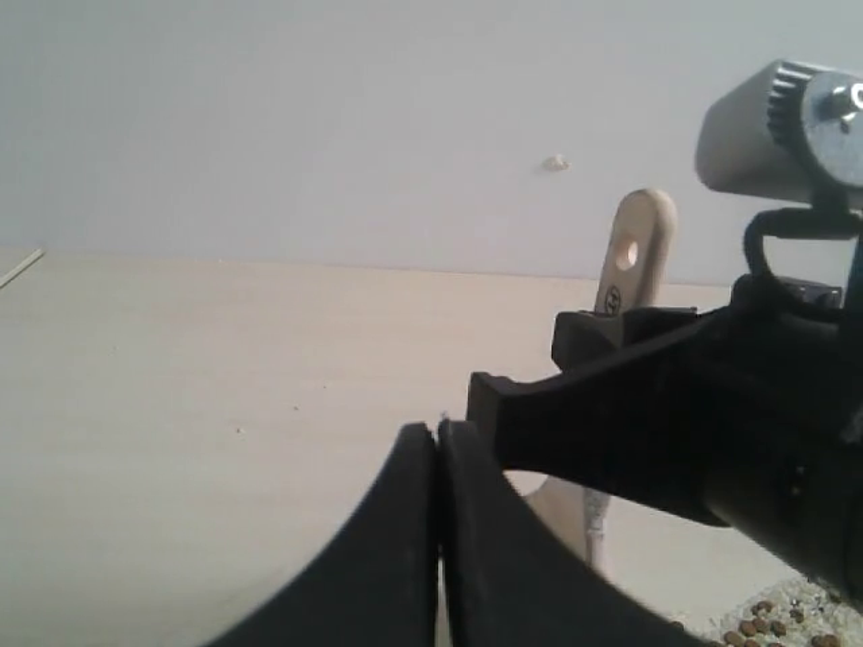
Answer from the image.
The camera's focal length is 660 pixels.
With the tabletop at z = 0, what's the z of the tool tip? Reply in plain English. I'd estimate 21cm.
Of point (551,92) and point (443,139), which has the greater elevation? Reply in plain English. It's point (551,92).
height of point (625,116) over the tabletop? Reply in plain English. It's 17cm up.
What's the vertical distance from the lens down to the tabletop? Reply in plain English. The camera is at 29cm.
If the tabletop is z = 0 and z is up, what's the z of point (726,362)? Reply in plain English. It's 21cm up.
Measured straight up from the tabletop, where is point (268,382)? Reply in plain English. It's 0cm up.
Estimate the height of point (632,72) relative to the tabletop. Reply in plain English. Its height is 21cm.
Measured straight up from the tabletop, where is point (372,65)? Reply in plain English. It's 21cm up.
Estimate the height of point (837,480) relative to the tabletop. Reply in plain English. It's 21cm up.
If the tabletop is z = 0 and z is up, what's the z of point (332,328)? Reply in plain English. It's 0cm up.
